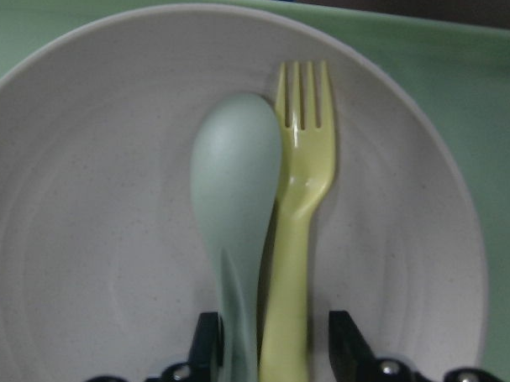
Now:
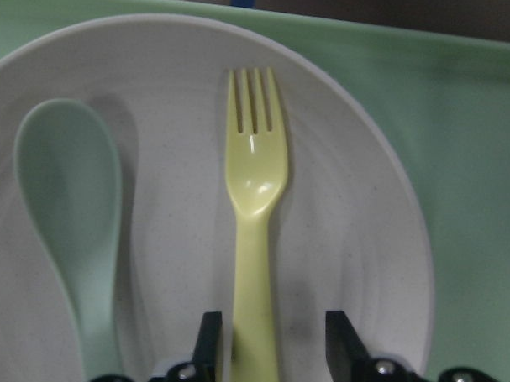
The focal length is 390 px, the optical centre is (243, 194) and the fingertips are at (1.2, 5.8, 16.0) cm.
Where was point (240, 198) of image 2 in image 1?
[282, 196]
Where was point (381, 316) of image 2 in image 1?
[427, 319]
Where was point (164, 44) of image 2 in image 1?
[208, 36]
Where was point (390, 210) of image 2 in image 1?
[439, 209]
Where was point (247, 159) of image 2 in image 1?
[292, 155]
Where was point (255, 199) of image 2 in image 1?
[298, 197]
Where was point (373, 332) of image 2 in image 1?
[418, 335]
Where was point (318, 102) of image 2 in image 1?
[369, 98]
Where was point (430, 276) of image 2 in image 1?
[482, 277]
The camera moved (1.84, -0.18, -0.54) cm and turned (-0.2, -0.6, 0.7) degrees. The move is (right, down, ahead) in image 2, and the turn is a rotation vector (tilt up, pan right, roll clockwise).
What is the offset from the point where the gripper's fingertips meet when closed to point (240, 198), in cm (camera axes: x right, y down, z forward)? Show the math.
In image 1: (282, 196)
Lens distortion: small
Without the rotation = (282, 196) rotated by (0.2, 0.6, -0.7) degrees = (286, 194)
Parallax in x = 286 - 240 = 46 px
Pixels from centre = 286 - 243 = 43 px
Depth = (focal length * move right - pixels from centre * move ahead) / parallax = (390 * 1.84 - 43 * (-0.54)) / 46 = (717.6 - (-23.22)) / 46 = 740.82 / 46 = 16.1 cm
Right of the camera = (x - centre x) * depth / focal length = (240 - 243) * 16.1 / 390 = -0.1 cm
Down from the camera = (y - centre y) * depth / focal length = (198 - 194) * 16.1 / 390 = 0.2 cm
From the fingertips = (right, down, depth) - fingertips = (-0.1, 0.2, 16.1) - (1.2, 5.8, 16.0) = (-1.3, -5.6, 0.1) cm
Between the fingers? no
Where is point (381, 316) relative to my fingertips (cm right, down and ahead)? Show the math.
In image 1: (427, 319)
Lens distortion: small
Without the rotation = (427, 319) rotated by (0.2, 0.6, -0.7) degrees = (433, 316)
Parallax in x = 433 - 381 = 52 px
Pixels from centre = 433 - 243 = 190 px
Depth = (focal length * move right - pixels from centre * move ahead) / parallax = (390 * 1.84 - 190 * (-0.54)) / 52 = (717.6 - (-102.6)) / 52 = 820.2 / 52 = 15.8 cm
Right of the camera = (x - centre x) * depth / focal length = (381 - 243) * 15.8 / 390 = 5.6 cm
Down from the camera = (y - centre y) * depth / focal length = (316 - 194) * 15.8 / 390 = 4.9 cm
From the fingertips = (right, down, depth) - fingertips = (5.6, 4.9, 15.8) - (1.2, 5.8, 16.0) = (4.4, -0.9, -0.2) cm
Between the fingers? maybe
